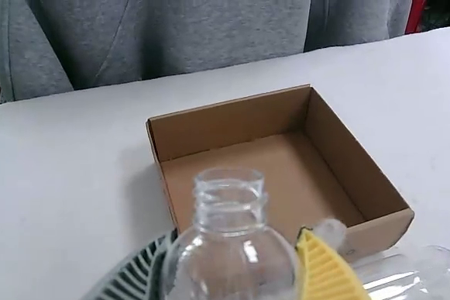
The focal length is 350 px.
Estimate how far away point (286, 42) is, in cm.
47.9
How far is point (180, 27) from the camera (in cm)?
42.9
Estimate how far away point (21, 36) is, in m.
0.390
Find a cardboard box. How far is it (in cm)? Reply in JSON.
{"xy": [355, 167], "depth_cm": 31.9}
